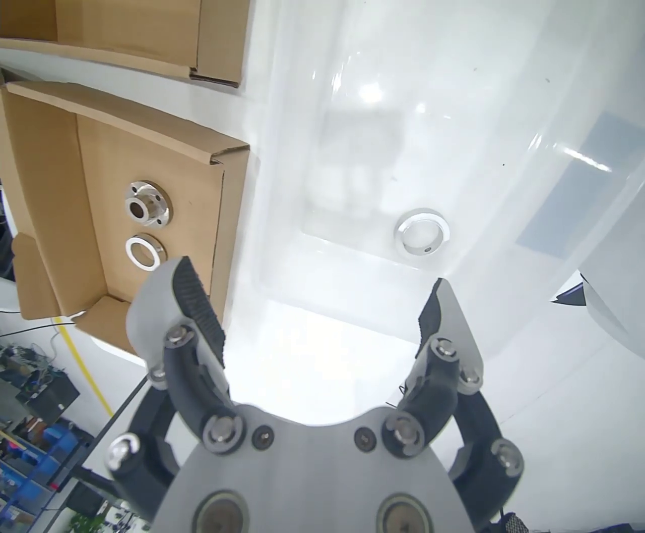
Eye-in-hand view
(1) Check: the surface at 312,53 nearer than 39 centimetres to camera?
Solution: Yep.
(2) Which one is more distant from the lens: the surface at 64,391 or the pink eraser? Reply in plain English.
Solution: I don't see the pink eraser anywhere in the frame.
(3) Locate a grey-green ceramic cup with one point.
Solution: I can't answer that: there isn't a grey-green ceramic cup in the photo.
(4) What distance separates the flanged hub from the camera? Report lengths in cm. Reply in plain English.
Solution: It's roughly 25.9 centimetres from the lens.
